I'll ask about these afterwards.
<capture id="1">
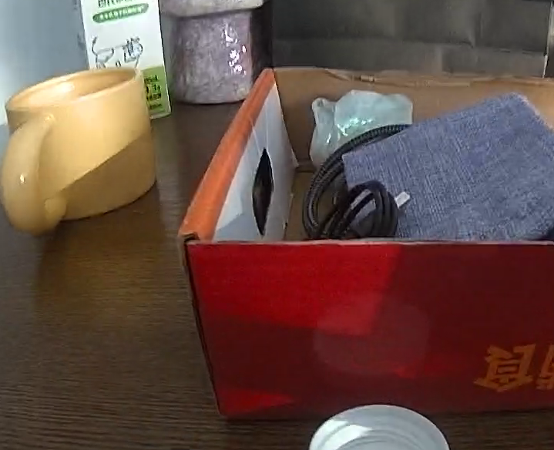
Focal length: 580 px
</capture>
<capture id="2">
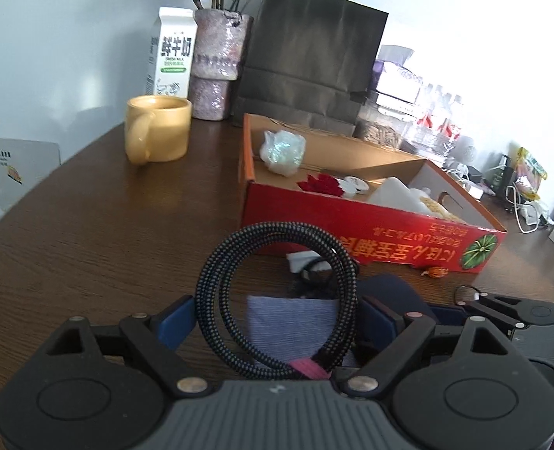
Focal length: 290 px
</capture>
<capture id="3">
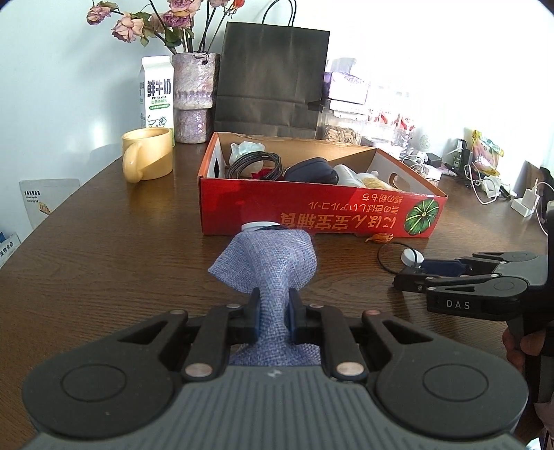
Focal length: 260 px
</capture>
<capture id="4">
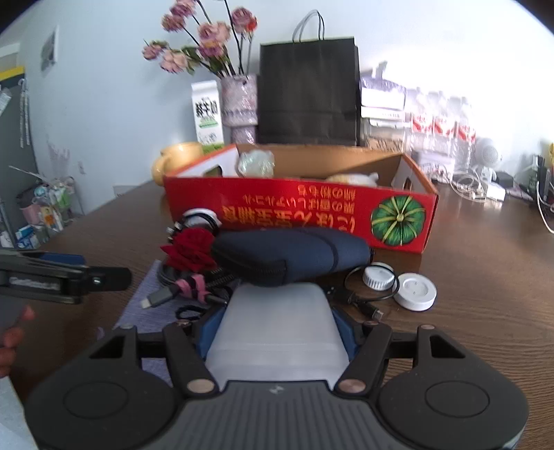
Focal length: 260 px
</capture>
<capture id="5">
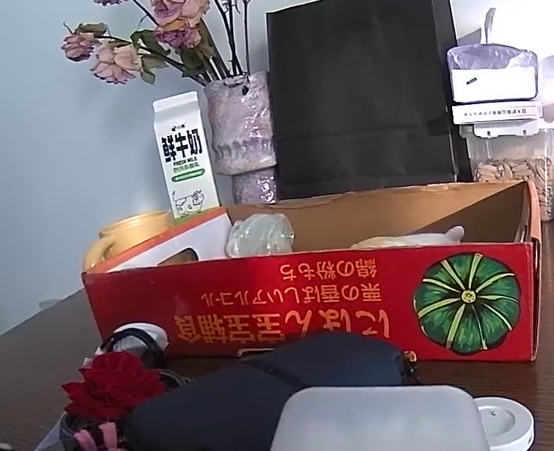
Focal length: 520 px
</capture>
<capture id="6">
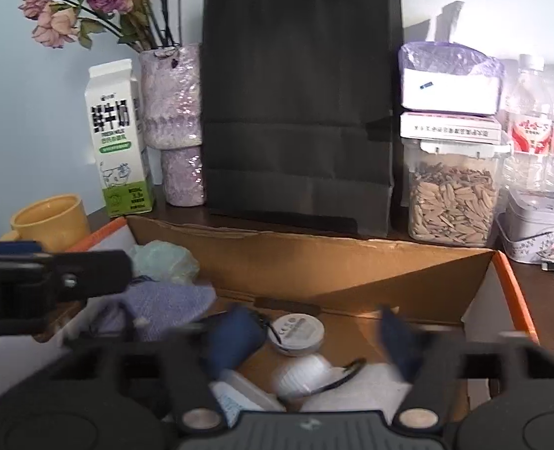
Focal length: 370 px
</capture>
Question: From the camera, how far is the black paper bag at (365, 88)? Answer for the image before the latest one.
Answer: The depth is 668 mm.

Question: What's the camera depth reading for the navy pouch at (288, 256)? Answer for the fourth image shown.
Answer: Around 130 mm.

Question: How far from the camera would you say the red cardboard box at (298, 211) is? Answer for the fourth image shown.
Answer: 275 mm or so.

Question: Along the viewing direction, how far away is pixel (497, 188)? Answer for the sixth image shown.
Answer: I'd say 343 mm.

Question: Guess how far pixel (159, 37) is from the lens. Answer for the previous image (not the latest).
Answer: Roughly 700 mm from the viewpoint.

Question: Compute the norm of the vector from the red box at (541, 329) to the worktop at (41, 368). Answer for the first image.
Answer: Approximately 198 mm.

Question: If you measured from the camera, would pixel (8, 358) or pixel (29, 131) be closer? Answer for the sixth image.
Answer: Pixel (8, 358) is closer to the camera.

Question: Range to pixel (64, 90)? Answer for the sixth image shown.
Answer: That's 762 mm.

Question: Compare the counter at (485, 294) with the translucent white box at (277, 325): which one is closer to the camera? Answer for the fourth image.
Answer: Closer: the translucent white box

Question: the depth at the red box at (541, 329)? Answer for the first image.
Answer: It's about 159 mm away.

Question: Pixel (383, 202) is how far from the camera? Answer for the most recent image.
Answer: The depth is 406 mm.

